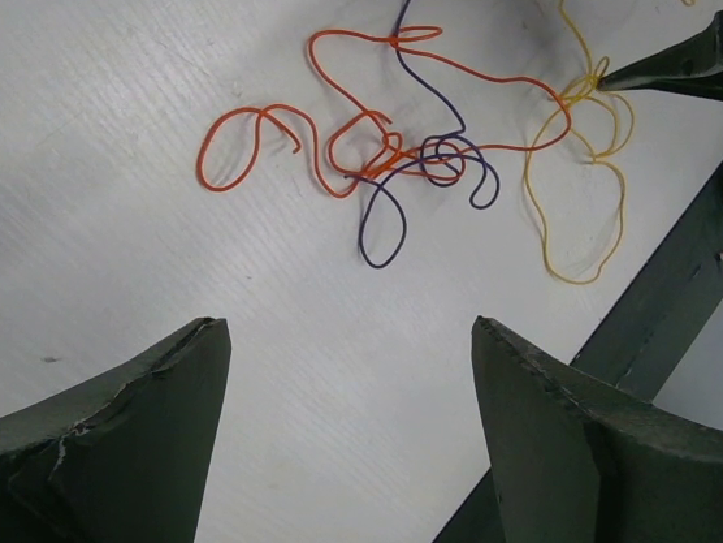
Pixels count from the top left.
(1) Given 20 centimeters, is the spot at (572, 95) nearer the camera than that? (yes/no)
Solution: No.
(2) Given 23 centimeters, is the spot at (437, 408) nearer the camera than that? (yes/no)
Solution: No.
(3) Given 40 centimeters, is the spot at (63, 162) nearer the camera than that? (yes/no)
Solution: Yes.
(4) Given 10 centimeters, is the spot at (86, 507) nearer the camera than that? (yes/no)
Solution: Yes.
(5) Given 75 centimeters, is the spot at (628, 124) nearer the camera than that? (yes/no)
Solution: Yes.
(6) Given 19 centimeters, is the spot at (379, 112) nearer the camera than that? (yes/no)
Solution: No.
